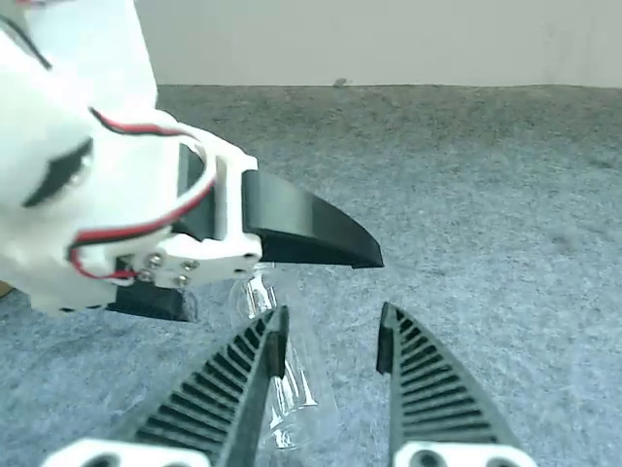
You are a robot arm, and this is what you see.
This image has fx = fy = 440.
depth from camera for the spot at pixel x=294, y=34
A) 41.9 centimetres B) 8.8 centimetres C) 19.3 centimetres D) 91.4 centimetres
A)
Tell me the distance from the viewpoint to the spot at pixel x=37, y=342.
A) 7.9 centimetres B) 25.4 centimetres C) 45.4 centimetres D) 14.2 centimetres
B)
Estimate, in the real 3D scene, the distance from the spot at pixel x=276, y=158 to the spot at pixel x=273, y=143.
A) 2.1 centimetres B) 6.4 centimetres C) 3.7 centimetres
A)
